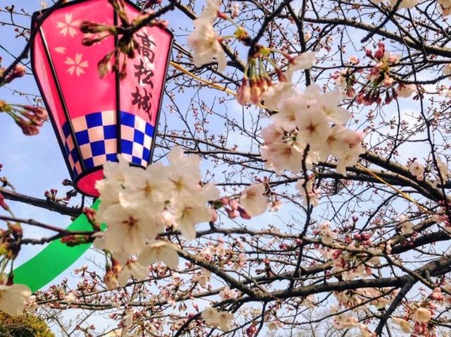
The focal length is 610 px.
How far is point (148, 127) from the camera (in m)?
0.538
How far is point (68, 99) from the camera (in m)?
0.515
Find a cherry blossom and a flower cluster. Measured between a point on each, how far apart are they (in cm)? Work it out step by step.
Cherry blossom: pixel (127, 229), depth ~ 41.1 cm
Flower cluster: pixel (151, 209), depth ~ 40.1 cm
Gap in the image plane ~ 2.2 cm
Depth gap = 41.1 - 40.1 = 1.0 cm
Straight-line distance = sqrt(gap in the image plane**2 + depth gap**2) = sqrt(2.2**2 + 1.0**2) = 2.4 cm
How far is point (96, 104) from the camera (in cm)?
51.3
